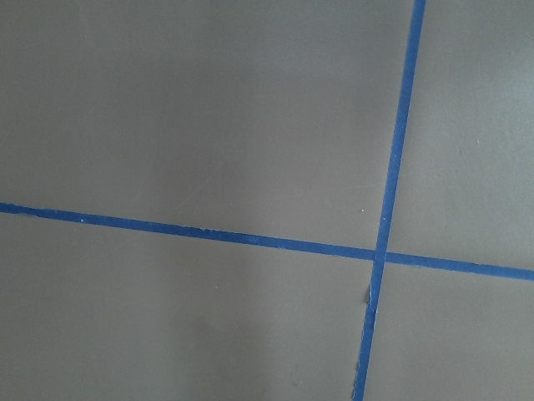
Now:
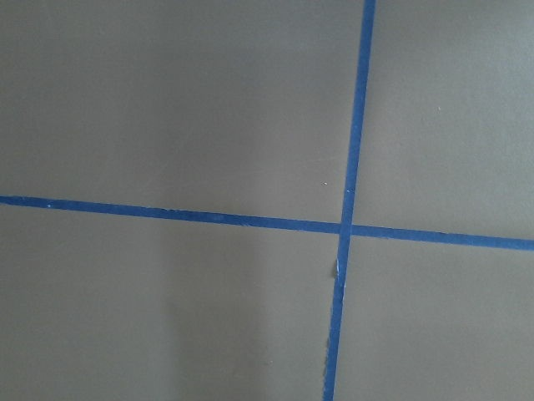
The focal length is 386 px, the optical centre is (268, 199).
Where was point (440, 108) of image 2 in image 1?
[478, 141]
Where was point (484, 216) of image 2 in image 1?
[515, 249]
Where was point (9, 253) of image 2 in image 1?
[39, 266]
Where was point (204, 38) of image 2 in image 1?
[248, 60]
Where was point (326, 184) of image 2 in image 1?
[363, 210]
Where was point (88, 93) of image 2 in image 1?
[126, 110]
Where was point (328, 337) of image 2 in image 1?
[357, 361]
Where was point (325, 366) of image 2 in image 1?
[353, 388]
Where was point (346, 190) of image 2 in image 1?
[382, 218]
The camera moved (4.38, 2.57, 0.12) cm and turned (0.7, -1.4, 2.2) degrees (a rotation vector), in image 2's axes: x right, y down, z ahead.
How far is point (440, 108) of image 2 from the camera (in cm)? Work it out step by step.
In image 1: (478, 141)
Lens distortion: small
Corrected for the turn = (478, 141) rotated by (-0.7, 1.4, -2.2) degrees = (488, 137)
Parallax in x = 488 − 440 = 48 px
Pixels from centre = 488 − 268 = 220 px
Depth = (focal length × move right − pixels from centre × move ahead) / parallax = (386 × 4.38 − 220 × 0.12) / 48 = (1690.68 − 26.4) / 48 = 1664.28 / 48 = 34.7 cm
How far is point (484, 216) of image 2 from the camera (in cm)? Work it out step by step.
In image 1: (515, 249)
Lens distortion: small
Corrected for the turn = (515, 249) rotated by (-0.7, 1.4, -2.2) degrees = (531, 245)
Parallax in x = 531 − 484 = 47 px
Pixels from centre = 531 − 268 = 263 px
Depth = (focal length × move right − pixels from centre × move ahead) / parallax = (386 × 4.38 − 263 × 0.12) / 47 = (1690.68 − 31.56) / 47 = 1659.12 / 47 = 35.3 cm
